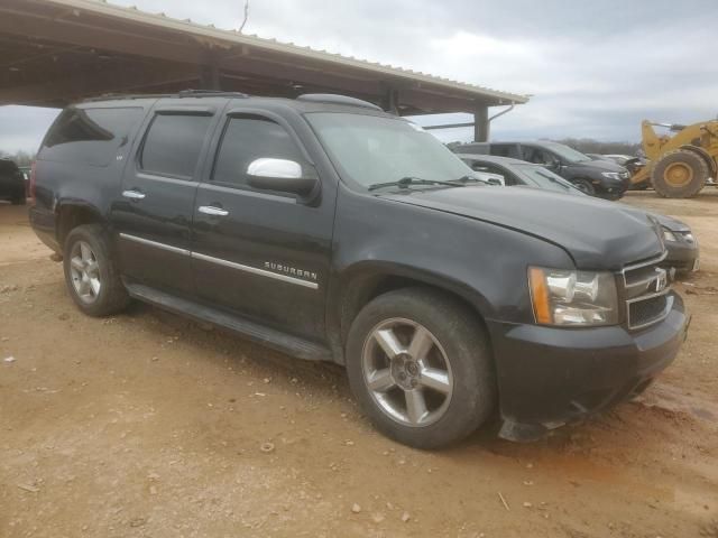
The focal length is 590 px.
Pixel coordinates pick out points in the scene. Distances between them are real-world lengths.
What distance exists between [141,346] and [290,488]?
7.23 feet

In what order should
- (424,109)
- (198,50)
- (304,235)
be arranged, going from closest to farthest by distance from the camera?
(304,235)
(198,50)
(424,109)

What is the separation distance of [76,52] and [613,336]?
45.3 feet

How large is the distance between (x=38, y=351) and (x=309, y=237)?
7.99 feet

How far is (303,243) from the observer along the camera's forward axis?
10.6 feet

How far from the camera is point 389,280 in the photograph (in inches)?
120

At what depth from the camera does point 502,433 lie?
2.71 meters

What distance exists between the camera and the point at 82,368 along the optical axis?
13.0 feet

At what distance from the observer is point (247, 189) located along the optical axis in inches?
141

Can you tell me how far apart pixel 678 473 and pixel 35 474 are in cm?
302

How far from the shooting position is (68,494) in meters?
2.55

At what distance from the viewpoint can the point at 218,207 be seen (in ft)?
12.0

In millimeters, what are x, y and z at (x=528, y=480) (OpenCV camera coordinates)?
(792, 985, 2740)

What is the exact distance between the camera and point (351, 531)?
2.35m

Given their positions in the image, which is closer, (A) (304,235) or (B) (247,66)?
(A) (304,235)

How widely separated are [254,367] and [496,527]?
2.10m

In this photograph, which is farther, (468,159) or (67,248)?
(468,159)

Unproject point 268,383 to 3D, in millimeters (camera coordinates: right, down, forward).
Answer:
(-577, 735, 3758)

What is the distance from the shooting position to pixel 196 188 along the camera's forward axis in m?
3.84

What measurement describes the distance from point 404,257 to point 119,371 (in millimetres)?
2247

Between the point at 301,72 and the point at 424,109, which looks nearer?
the point at 301,72

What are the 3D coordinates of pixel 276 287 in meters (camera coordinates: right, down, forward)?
(-0.48, 0.11, 3.41)

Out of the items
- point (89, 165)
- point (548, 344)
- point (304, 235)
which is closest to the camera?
point (548, 344)
